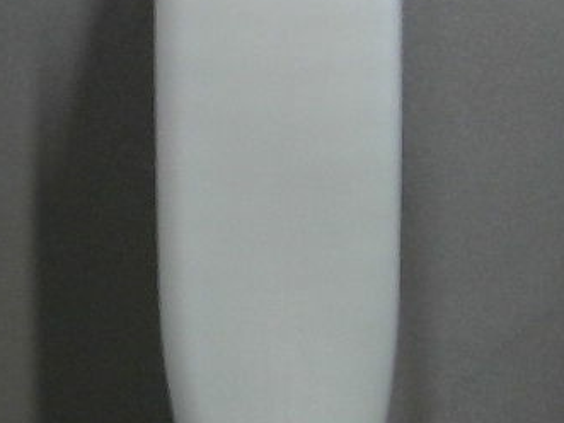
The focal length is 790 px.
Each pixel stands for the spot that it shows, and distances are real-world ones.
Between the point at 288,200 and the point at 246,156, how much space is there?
1.0 cm

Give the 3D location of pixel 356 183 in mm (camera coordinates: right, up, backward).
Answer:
(13, 5, -136)

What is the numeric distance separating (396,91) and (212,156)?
36mm

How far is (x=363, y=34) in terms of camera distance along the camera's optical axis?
138 mm

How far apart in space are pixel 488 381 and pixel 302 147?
0.411ft

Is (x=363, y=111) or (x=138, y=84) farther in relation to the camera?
(x=138, y=84)

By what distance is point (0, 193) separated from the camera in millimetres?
213

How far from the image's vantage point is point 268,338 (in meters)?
0.128

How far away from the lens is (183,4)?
0.441 feet

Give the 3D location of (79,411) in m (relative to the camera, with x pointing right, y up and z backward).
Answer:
(-0.056, -0.055, -0.218)

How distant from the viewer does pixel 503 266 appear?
0.231 meters

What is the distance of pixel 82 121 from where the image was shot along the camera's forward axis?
21.5cm

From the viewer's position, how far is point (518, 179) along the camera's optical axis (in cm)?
23.0

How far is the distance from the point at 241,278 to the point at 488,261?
0.389ft

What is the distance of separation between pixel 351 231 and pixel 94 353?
0.110m

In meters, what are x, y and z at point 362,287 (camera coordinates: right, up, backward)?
(0.013, -0.013, -0.136)

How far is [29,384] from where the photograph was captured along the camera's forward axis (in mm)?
216

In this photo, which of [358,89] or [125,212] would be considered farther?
[125,212]

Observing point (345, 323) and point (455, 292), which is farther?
point (455, 292)

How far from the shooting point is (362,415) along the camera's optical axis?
13.3cm

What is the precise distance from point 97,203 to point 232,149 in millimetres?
95
